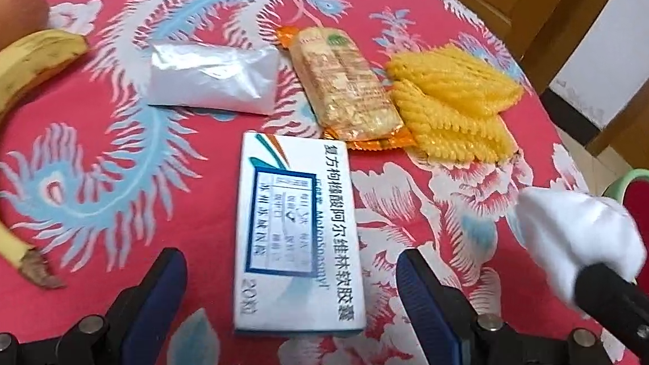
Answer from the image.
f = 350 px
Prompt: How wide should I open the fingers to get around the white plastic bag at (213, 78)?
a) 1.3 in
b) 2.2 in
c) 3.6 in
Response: a)

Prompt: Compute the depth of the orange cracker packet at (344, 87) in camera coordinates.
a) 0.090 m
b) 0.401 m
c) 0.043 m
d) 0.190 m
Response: d)

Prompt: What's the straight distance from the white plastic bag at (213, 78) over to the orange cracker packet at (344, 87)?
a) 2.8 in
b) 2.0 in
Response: a)

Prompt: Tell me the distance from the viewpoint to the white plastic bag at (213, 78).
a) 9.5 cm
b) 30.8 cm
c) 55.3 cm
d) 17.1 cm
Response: d)

